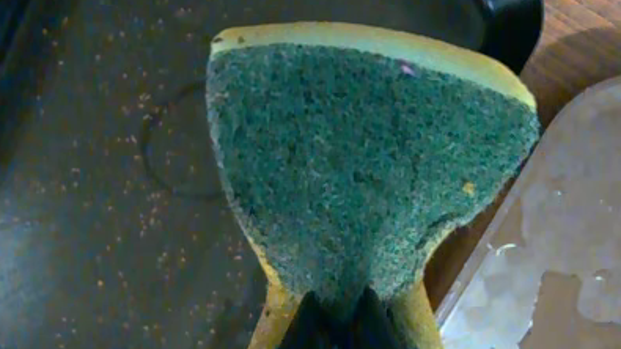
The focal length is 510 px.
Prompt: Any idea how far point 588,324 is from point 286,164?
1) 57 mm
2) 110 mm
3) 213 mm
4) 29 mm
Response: 3) 213 mm

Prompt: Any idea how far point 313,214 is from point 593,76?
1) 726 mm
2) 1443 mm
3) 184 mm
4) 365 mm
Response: 3) 184 mm

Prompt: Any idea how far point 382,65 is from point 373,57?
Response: 2 mm

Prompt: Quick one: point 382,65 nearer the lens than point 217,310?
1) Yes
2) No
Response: 1) Yes

